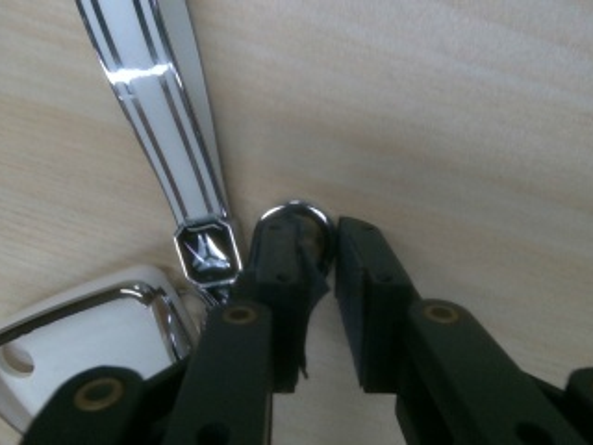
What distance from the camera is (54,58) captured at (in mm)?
108

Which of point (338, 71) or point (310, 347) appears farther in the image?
point (310, 347)

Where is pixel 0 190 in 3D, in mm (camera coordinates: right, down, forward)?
(-92, -10, 121)

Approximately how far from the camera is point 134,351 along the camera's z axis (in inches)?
3.92

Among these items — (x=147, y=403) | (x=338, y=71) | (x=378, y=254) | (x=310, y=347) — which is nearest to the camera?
(x=147, y=403)

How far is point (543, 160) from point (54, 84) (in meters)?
0.130

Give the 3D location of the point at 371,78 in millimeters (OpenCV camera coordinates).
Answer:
(18, -35, 99)

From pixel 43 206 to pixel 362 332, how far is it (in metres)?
0.104

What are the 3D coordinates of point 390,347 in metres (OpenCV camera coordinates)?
(0.017, 0.022, 0.072)

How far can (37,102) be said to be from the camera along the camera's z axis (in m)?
0.112

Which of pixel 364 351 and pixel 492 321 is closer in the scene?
pixel 364 351

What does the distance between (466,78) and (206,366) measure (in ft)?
0.282

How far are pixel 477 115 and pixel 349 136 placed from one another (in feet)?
0.101

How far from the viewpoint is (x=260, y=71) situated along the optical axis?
0.102m

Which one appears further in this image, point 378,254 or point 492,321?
point 492,321

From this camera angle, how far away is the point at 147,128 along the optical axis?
10.2 cm

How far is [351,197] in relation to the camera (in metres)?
0.107

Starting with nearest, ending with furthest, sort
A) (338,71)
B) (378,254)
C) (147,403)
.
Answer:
(147,403), (378,254), (338,71)

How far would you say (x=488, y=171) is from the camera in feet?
0.332

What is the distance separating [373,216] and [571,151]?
4.9cm

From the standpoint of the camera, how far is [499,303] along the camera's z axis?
109 mm

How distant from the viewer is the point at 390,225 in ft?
0.354

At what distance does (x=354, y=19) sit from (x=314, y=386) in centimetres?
10.3
